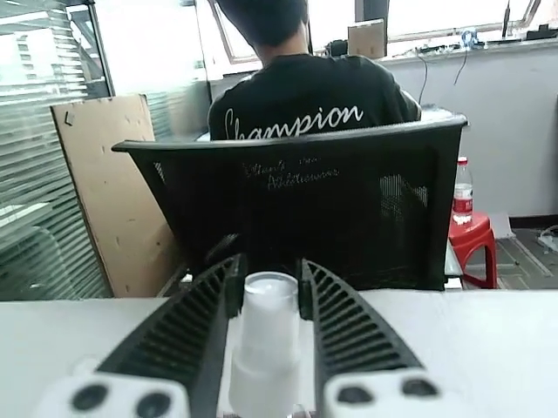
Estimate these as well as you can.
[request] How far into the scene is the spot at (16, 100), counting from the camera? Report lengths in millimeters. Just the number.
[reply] 950
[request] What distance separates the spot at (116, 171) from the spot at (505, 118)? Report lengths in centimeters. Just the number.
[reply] 177.8
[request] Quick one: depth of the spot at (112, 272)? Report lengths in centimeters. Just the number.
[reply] 119.5
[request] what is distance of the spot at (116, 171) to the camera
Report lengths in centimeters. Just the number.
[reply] 122.7
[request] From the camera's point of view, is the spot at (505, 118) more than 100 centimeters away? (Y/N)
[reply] Y
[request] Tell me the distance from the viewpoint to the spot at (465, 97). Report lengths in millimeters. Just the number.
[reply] 1933
